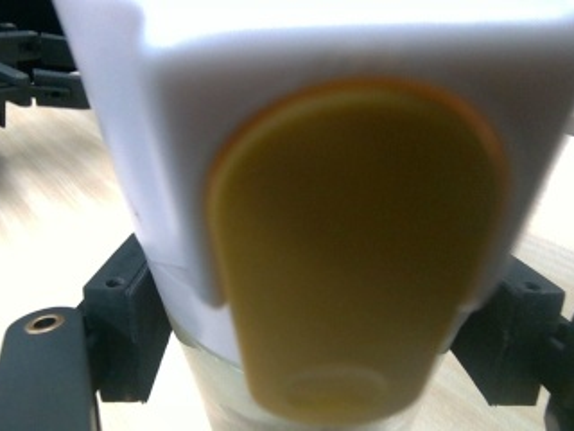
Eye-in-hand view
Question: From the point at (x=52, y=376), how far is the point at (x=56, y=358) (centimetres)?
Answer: 0.4 centimetres.

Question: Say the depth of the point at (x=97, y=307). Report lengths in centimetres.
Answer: 7.3 centimetres.

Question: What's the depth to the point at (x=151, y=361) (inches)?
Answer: 3.2 inches.

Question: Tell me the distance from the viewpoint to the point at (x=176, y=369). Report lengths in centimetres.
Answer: 20.6 centimetres.

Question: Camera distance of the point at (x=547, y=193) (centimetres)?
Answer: 33.6 centimetres.

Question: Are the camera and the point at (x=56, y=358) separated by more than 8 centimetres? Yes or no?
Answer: No.

